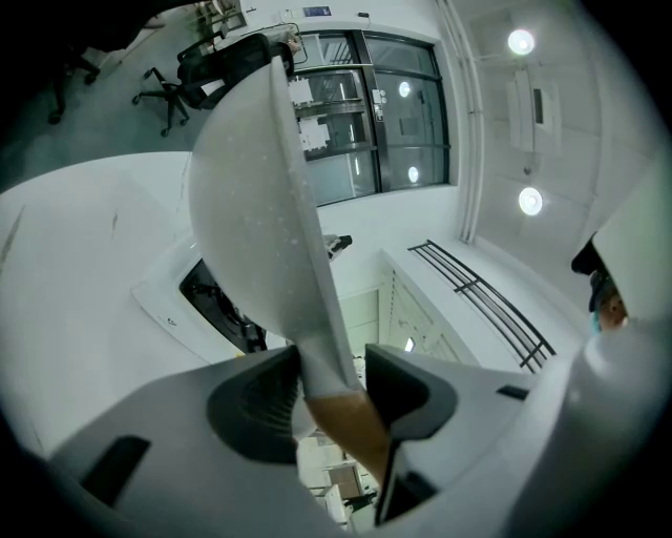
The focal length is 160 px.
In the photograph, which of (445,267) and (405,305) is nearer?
(445,267)

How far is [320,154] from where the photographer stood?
2.466 metres

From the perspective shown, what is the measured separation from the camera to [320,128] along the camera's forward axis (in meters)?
2.223

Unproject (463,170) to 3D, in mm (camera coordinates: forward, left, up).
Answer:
(2665, -2970, 2216)

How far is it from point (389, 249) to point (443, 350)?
7.342 feet

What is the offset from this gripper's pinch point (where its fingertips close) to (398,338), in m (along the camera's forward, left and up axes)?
(4.141, -1.915, -2.051)

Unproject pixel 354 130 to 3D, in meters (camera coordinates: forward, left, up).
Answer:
(2.320, -0.381, 2.474)

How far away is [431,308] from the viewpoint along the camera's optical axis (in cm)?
210.8

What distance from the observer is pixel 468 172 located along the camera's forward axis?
8.626 feet

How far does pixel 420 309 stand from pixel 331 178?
3015 mm

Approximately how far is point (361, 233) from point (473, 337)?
2542 mm

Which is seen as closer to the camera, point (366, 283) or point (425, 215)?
point (425, 215)

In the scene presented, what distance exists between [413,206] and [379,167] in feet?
3.484

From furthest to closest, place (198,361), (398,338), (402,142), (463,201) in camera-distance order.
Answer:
(398,338) → (463,201) → (402,142) → (198,361)

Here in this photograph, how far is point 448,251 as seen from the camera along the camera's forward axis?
3.168 meters

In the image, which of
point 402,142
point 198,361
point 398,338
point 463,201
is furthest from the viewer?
point 398,338

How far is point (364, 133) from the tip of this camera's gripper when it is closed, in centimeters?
343.1

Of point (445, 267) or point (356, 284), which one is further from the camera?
point (356, 284)

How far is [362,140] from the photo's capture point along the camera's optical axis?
243.1 centimetres

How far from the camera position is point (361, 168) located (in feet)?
8.954

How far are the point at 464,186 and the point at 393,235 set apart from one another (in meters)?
2.217

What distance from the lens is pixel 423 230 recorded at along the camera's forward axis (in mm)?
3345

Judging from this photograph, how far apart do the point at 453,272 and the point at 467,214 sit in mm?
1736

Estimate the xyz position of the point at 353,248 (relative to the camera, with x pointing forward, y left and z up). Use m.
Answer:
(3.284, -0.420, 0.404)

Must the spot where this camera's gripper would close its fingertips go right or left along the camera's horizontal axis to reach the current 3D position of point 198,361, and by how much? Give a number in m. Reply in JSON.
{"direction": "left", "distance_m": 0.434}

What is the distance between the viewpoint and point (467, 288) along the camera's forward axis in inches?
87.01

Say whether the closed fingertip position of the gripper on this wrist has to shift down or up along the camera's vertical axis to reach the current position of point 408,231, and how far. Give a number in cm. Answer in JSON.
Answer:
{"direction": "up", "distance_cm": 86.0}
